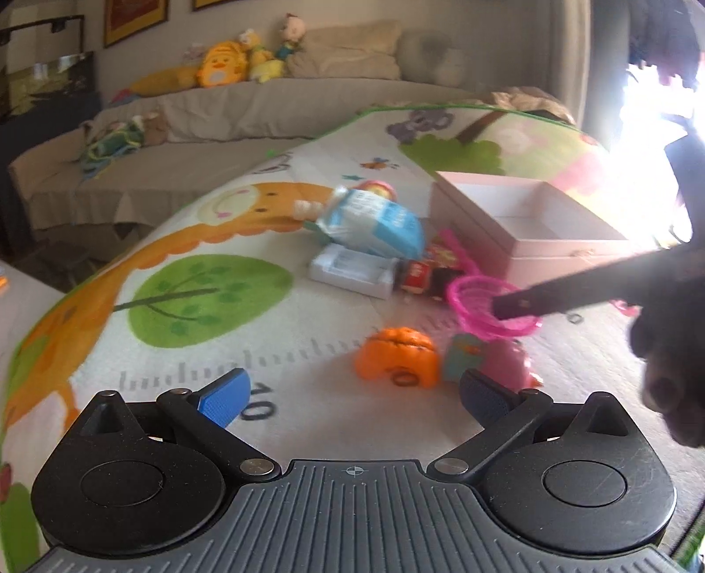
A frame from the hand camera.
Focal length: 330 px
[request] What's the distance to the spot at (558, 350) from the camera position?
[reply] roughly 24.2 centimeters
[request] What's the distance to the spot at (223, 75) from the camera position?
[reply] roughly 123.4 centimeters
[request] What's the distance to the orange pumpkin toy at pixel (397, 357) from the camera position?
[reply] roughly 20.5 centimeters
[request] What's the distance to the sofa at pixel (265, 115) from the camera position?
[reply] roughly 122.4 centimeters
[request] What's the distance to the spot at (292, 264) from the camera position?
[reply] roughly 32.6 centimeters
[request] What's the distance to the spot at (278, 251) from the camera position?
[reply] roughly 34.7 centimeters
